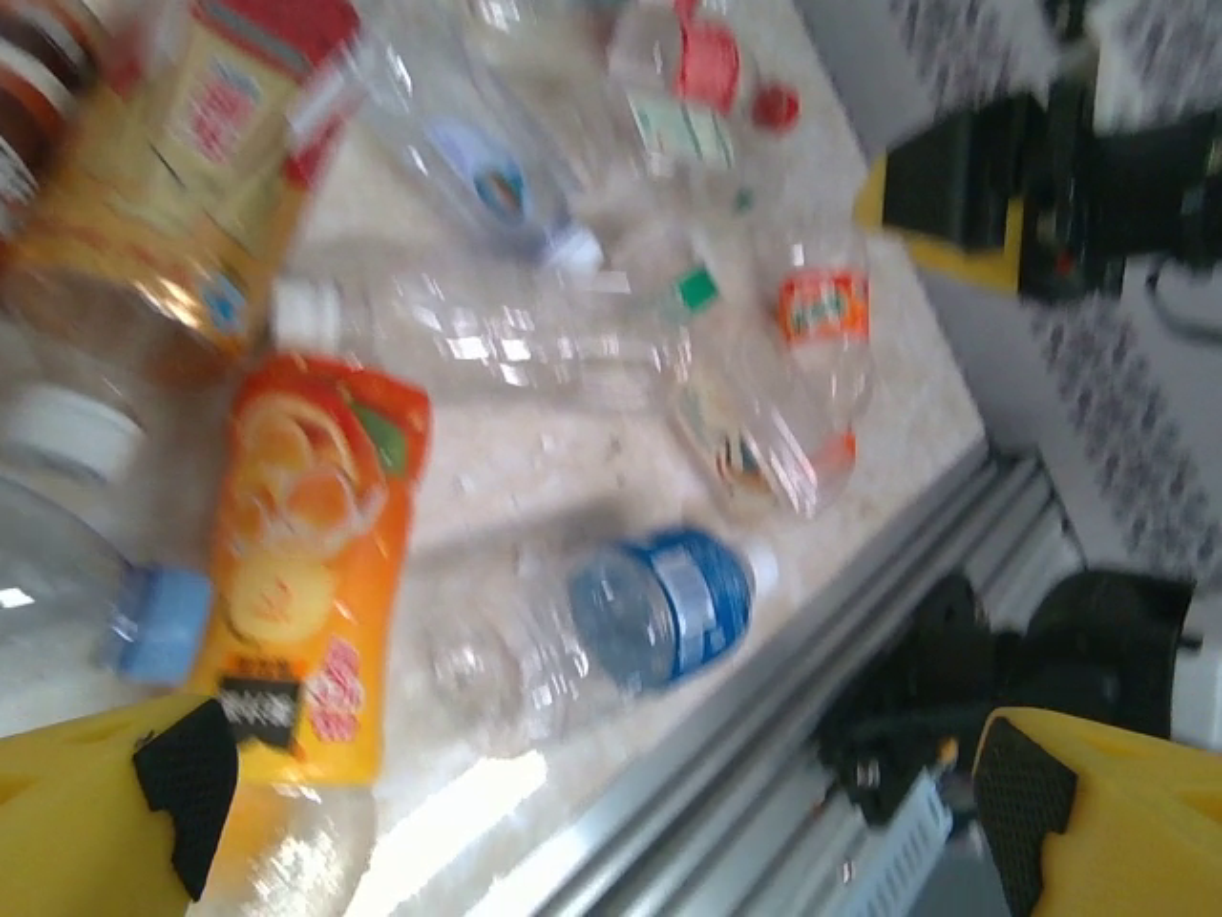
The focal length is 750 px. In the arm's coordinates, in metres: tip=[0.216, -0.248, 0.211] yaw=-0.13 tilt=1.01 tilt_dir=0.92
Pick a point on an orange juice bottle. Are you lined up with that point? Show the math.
Orange juice bottle: pixel (329, 438)
Spot straight below the gripper: (279, 744)
Offset right in the picture ≈ 0.001 m
Offset up in the picture ≈ 0.086 m
Picture right, in the arm's axes = (cos(yaw), sin(yaw)) = (cos(-0.13), sin(-0.13)) = (0.992, -0.130)
Picture up, in the arm's axes = (-sin(yaw), cos(yaw)) = (0.130, 0.992)
Move = offset right · picture right + offset up · picture up = 0.001 · (0.992, -0.130) + 0.086 · (0.130, 0.992) = (0.012, 0.085) m
Target = tip + move = (0.216, -0.248) + (0.012, 0.085) = (0.228, -0.163) m
Distance to move = √(0.012² + 0.085²) = 0.086 m
Lined up (within 0.02 m)? 0.086 ≥ 0.02, so no
